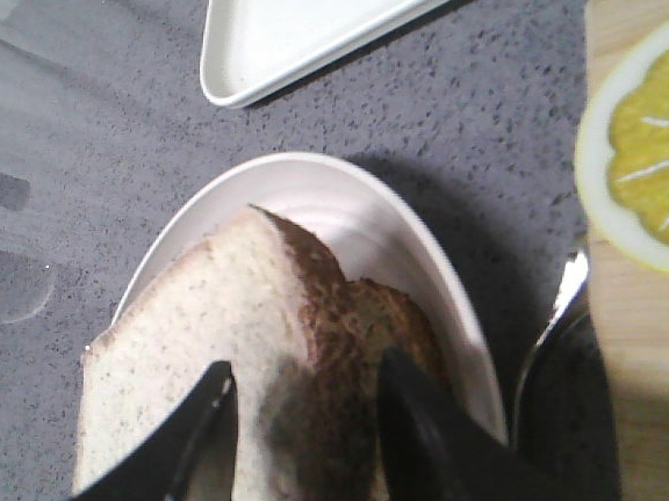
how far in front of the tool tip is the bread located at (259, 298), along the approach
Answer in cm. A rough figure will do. 2
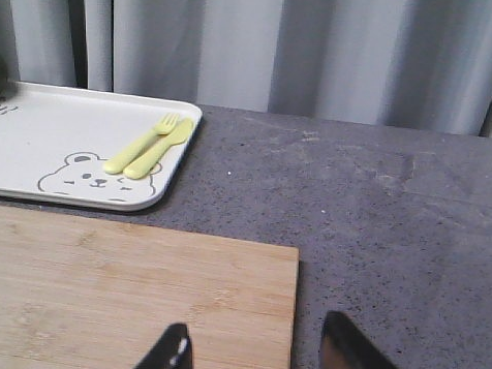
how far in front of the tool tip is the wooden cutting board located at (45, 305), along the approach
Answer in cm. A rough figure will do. 21
